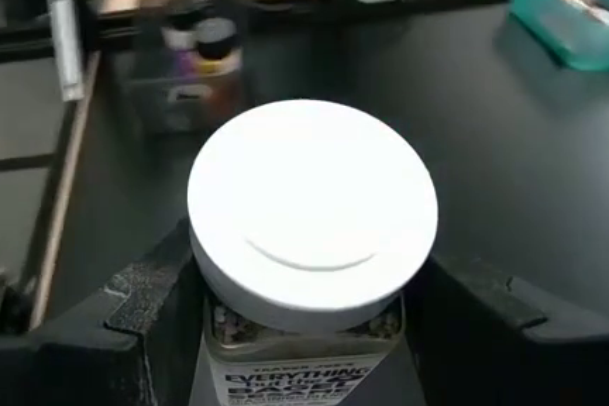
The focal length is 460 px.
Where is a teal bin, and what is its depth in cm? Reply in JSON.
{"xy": [597, 47], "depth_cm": 52.5}
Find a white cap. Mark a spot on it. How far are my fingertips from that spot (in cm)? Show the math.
Where the fingertips would meet: pixel (309, 241), depth ≈ 10.9 cm
White cap: pixel (315, 212), depth ≈ 7.9 cm
Forward = object depth - fingertip depth = 7.9 - 10.9 = -3.0 cm
Right of the fingertips ≈ -0.2 cm
Down from the fingertips ≈ -1.0 cm
Straight-line distance = √(forward² + right² + down²) = √((-3.0)² + (-0.2)² + (-1.0)²) = 3.2 cm
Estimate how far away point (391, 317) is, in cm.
9.3
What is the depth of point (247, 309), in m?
0.080
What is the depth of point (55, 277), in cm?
40.8
